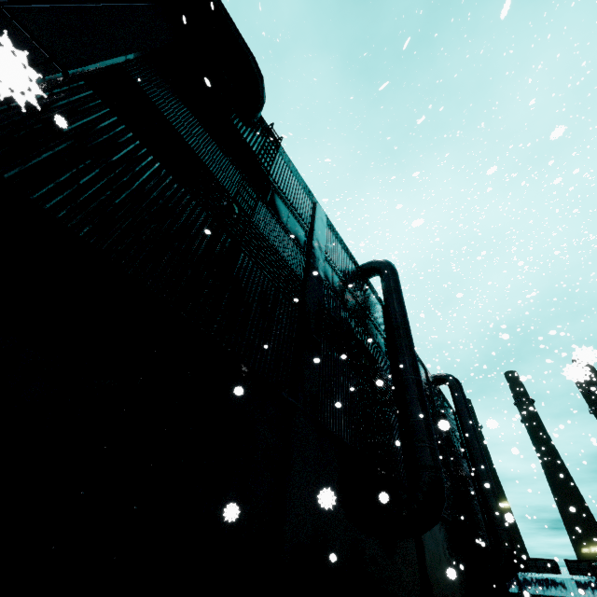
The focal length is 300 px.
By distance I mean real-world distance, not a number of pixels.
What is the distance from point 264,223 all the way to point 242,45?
18.0 feet

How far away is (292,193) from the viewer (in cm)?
1229

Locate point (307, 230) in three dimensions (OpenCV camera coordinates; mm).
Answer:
(365, -2782, 12281)

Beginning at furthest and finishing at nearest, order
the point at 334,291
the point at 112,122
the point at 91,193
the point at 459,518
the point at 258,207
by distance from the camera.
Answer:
the point at 459,518 → the point at 334,291 → the point at 258,207 → the point at 112,122 → the point at 91,193

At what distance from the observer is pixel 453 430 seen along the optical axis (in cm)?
2448

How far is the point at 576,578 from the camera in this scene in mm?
47094

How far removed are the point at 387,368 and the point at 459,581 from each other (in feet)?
30.2

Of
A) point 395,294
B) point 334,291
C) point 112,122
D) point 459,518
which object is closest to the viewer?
point 112,122

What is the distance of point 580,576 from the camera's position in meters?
48.8

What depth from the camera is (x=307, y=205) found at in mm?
13344

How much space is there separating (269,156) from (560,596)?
2758 inches

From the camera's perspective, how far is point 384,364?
48.5ft

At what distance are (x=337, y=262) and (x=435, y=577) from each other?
12241mm

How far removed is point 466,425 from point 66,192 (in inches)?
995

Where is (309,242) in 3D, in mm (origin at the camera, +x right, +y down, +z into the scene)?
(422, -2221, 11750)

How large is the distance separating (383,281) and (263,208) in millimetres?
8476

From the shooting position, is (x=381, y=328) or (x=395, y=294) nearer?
(x=395, y=294)

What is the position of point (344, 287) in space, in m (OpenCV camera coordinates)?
(2.18, -0.51, 14.10)

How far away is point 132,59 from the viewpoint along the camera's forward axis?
657 cm

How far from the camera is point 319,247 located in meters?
12.1

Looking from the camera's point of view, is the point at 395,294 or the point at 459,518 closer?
the point at 395,294

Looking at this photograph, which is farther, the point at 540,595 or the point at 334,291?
the point at 540,595
